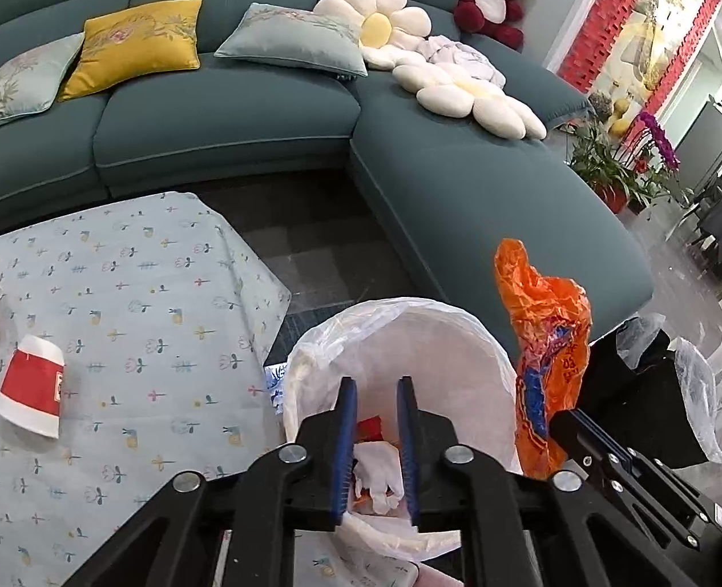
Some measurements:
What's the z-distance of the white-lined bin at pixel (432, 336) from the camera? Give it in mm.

399

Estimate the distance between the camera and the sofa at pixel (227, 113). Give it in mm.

717

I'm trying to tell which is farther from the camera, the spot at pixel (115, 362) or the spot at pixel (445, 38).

spot at pixel (445, 38)

